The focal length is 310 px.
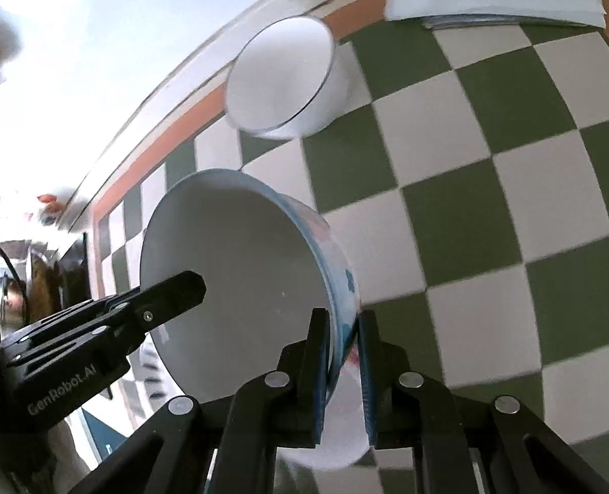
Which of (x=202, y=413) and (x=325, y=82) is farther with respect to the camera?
(x=325, y=82)

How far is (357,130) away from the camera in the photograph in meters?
0.248

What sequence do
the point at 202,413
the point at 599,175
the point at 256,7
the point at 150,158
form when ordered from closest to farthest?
the point at 202,413
the point at 599,175
the point at 256,7
the point at 150,158

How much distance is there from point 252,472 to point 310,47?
0.903ft

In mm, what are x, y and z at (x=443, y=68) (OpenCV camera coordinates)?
(107, -145, 205)

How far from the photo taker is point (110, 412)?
2.010 feet

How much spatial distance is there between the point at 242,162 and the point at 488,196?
0.787 feet

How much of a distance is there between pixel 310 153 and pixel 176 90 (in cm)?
25.0

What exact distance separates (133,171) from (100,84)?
17.8 centimetres

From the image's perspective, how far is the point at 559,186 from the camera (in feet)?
0.529

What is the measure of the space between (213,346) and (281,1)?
33.5 centimetres

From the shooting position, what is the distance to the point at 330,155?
26.2cm

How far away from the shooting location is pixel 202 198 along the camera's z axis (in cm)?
14.5

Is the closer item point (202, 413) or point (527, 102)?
point (202, 413)

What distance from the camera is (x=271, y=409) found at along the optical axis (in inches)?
2.68

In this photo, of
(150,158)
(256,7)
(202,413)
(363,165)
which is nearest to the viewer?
(202,413)

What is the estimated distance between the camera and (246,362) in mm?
170

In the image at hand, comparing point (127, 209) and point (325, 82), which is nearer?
point (325, 82)

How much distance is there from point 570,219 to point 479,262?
7.6cm

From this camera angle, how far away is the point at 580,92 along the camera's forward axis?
0.472 feet

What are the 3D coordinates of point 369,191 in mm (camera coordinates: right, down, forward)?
(51, -44, 242)

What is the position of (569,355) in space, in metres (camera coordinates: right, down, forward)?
(0.184, 0.080, 0.154)

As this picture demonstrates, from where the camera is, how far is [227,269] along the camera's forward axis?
171 mm
